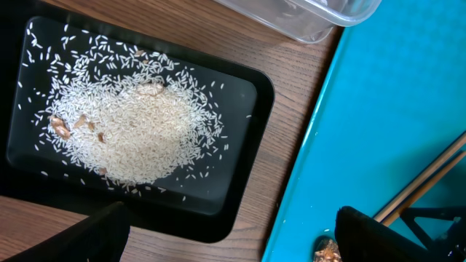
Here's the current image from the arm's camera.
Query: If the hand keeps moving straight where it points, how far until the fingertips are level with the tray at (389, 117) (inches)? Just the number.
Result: 7.3
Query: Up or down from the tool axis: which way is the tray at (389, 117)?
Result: down
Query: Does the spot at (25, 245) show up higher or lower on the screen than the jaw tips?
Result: lower
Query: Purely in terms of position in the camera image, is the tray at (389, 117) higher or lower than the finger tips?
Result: higher
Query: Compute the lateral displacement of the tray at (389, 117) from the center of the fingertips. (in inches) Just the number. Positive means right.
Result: 7.2
